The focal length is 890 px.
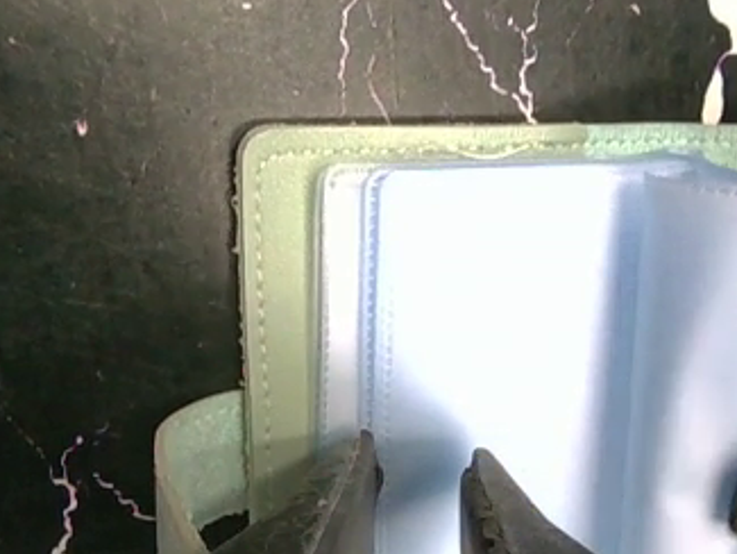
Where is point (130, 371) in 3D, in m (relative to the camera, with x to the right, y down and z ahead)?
(-0.036, 0.014, 0.136)

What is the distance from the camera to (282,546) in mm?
97

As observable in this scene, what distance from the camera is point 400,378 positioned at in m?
0.147

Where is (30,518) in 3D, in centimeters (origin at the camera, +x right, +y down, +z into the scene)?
(-5.2, 3.7, 13.6)

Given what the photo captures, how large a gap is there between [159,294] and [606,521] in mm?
94

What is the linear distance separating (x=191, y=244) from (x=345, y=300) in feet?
0.083

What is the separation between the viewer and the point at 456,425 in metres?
0.152

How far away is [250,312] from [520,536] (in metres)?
0.059

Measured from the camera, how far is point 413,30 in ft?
0.455

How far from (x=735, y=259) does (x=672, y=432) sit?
3.3cm

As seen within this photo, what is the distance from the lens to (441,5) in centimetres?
13.9

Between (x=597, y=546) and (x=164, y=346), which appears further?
(x=597, y=546)

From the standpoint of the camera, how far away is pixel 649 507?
0.515 ft

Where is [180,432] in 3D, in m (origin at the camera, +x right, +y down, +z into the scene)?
(-0.030, 0.025, 0.141)

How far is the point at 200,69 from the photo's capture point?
129 millimetres

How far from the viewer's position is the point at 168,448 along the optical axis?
5.52 inches

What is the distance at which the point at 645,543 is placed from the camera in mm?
159

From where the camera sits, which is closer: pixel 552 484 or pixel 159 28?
pixel 159 28

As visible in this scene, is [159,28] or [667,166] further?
[667,166]

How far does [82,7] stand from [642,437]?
113 mm

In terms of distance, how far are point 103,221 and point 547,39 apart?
0.076 meters
